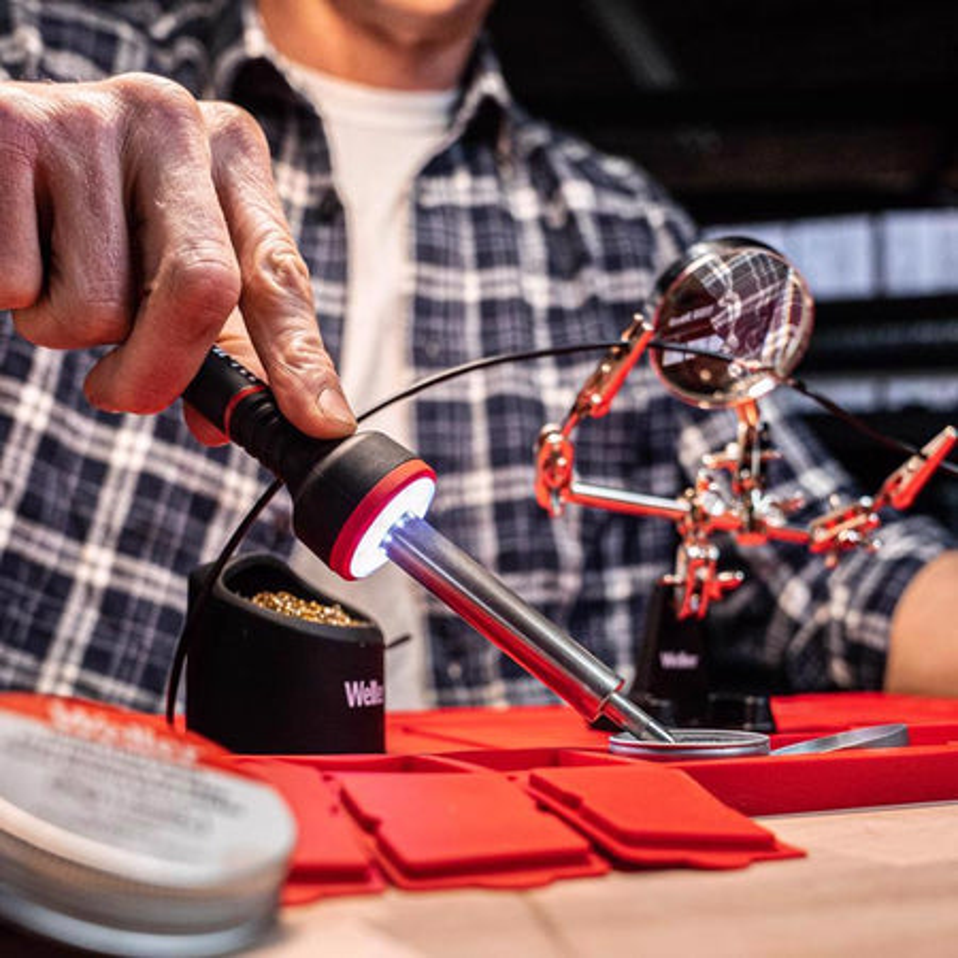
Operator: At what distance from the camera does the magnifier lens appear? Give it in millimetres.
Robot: Its depth is about 583 mm.
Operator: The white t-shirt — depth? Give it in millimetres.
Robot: 1070 mm or so.
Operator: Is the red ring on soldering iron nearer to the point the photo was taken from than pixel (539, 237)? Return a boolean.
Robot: true
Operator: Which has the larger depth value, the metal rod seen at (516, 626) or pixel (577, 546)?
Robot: Pixel (577, 546).
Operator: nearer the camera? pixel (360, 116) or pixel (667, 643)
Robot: Pixel (667, 643) is the nearer one.
